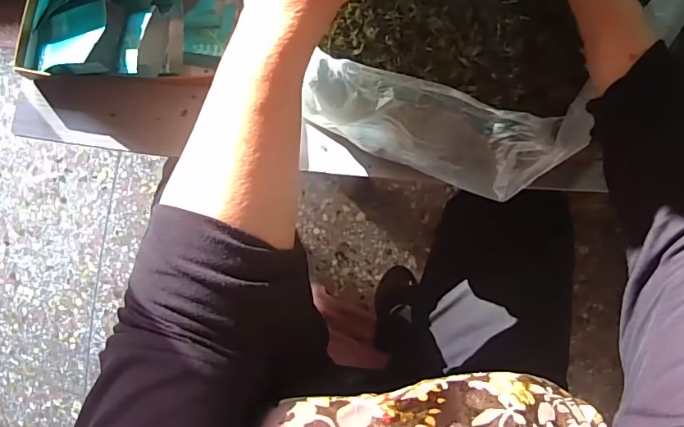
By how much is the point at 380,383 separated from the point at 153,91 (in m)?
0.352

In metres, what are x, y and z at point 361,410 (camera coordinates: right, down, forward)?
(0.012, 0.118, 0.282)

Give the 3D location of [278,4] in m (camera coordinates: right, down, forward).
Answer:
(-0.034, -0.110, 0.250)

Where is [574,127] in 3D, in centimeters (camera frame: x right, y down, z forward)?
(17.3, -5.7, 34.2)

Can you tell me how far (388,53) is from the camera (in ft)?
1.100

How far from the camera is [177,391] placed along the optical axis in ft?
0.766

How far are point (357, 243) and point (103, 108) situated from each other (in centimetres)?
62.8

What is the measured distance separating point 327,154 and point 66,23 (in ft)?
0.829

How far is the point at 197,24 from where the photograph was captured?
37.4 cm

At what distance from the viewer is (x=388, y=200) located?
0.971m

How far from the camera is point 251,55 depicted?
0.257 m

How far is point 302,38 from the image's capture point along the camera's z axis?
0.843 feet

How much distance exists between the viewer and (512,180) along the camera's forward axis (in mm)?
361

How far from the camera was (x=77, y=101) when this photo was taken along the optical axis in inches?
15.81

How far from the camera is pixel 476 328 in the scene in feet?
1.517
